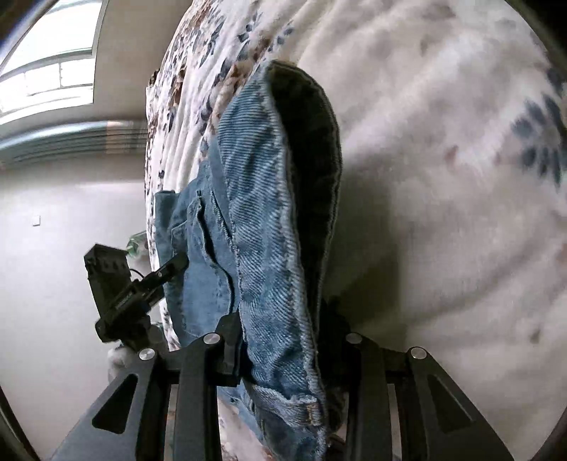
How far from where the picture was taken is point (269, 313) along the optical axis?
0.200ft

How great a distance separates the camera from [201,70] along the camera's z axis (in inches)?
6.67

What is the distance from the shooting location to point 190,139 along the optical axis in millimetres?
199

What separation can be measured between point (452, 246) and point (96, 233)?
2015 millimetres

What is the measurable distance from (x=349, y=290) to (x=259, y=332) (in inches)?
2.10

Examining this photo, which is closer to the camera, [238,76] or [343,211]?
[343,211]

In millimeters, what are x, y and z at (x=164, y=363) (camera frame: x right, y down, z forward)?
(-45, 47, 64)

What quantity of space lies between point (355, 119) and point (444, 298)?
0.271 feet

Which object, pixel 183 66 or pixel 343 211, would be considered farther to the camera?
pixel 183 66

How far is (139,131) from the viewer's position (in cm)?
136.5

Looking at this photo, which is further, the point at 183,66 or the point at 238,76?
the point at 183,66

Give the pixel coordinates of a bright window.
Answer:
(50, 67)

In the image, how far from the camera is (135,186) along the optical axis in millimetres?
1581

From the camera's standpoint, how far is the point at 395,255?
8.0 cm

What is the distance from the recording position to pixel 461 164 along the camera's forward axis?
5.4 cm

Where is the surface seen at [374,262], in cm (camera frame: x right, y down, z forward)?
(3.9, 1.0, 8.9)

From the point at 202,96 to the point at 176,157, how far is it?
8.9 cm

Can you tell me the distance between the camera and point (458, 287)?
6.1 centimetres

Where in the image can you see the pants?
(269, 220)
